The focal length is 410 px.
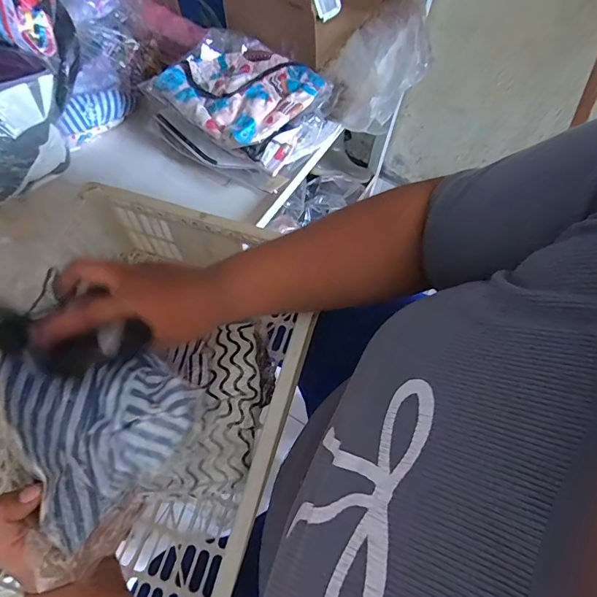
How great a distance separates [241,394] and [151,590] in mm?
216

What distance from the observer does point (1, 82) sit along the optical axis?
0.550 m

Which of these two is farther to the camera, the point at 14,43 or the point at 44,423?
the point at 14,43

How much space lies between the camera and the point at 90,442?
329 mm

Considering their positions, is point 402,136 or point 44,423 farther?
point 402,136

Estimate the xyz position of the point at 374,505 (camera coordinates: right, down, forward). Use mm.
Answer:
(38, 104, 206)

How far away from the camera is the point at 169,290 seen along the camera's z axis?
0.367 metres

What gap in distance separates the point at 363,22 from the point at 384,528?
36.63 inches

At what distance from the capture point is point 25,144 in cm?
58.9

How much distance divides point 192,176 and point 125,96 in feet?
0.693

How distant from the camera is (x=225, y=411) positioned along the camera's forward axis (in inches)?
18.49

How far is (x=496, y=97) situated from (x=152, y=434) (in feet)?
3.589

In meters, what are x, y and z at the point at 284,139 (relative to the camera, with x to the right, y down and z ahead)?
(-0.023, -0.256, 0.655)

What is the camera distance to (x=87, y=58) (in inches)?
28.80

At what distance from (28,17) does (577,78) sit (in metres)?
1.055

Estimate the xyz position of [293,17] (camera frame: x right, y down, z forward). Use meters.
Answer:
(-0.008, -0.479, 0.697)

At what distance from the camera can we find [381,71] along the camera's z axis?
0.705m

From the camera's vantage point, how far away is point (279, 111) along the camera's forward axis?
0.635 m

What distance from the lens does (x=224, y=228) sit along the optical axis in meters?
0.480

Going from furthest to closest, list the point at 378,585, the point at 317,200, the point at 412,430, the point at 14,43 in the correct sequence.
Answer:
the point at 317,200 > the point at 14,43 > the point at 412,430 > the point at 378,585

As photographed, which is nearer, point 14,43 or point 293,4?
point 14,43

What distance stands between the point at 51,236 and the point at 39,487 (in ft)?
0.834

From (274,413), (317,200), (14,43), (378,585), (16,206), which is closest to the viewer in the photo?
(378,585)
